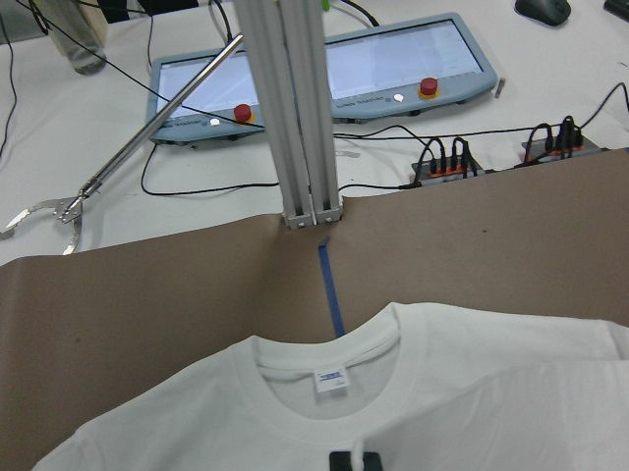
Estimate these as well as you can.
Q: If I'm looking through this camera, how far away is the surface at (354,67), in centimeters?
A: Maybe 81.6 cm.
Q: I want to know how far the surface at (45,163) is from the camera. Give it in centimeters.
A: About 79.3 cm.
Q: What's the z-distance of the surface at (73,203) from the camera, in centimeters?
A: Roughly 69.5 cm.
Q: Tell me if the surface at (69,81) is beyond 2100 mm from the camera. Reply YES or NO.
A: NO.
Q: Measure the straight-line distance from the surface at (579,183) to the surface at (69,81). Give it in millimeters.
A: About 932 mm, straight-line.
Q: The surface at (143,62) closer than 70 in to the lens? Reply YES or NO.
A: YES.
